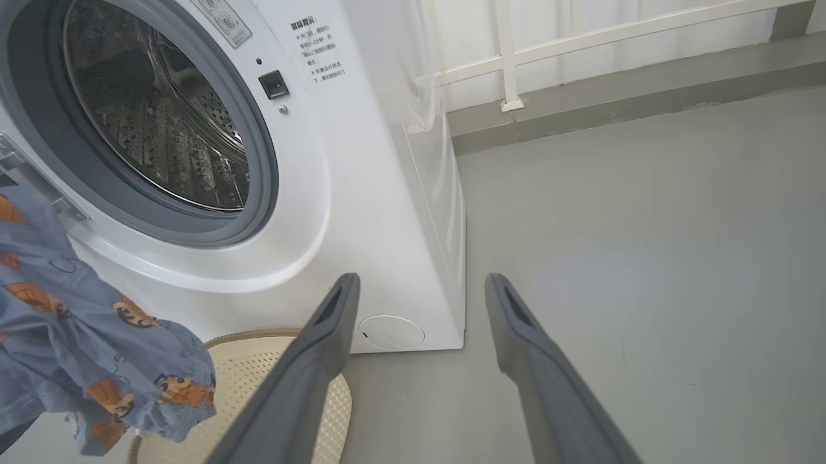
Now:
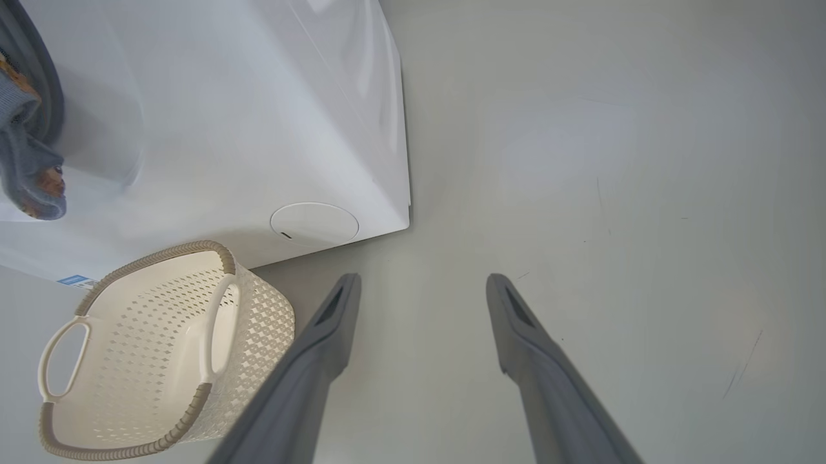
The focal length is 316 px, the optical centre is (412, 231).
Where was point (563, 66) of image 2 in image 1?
[597, 240]
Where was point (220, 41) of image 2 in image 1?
[391, 217]
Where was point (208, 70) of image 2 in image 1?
[376, 228]
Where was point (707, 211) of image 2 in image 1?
[712, 381]
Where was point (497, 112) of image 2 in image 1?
[541, 266]
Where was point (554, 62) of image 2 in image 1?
[590, 236]
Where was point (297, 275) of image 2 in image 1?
[358, 369]
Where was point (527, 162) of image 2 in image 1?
[565, 312]
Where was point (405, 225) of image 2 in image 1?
[460, 345]
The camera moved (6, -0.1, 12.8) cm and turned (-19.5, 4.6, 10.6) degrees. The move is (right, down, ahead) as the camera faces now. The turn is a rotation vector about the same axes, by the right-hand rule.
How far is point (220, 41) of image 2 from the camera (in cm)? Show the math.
Same point in image 1: (391, 217)
Lens distortion: small
Corrected for the turn = (391, 217) rotated by (19.5, -4.6, -10.6) degrees = (350, 110)
Parallax in x = 350 - 220 = 130 px
Pixels from centre = 350 - 412 = -62 px
Depth = (focal length * move right - pixels from centre * move ahead) / parallax = (316 * 6 - (-62) * 12.8) / 130 = (1896 - (-793.6)) / 130 = 2689.6 / 130 = 20.7 cm
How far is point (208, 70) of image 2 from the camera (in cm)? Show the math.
Same point in image 1: (376, 228)
Lens distortion: small
Corrected for the turn = (376, 228) rotated by (19.5, -4.6, -10.6) degrees = (336, 125)
Parallax in x = 336 - 208 = 128 px
Pixels from centre = 336 - 412 = -76 px
Depth = (focal length * move right - pixels from centre * move ahead) / parallax = (316 * 6 - (-76) * 12.8) / 128 = (1896 - (-972.8)) / 128 = 2868.8 / 128 = 22.4 cm
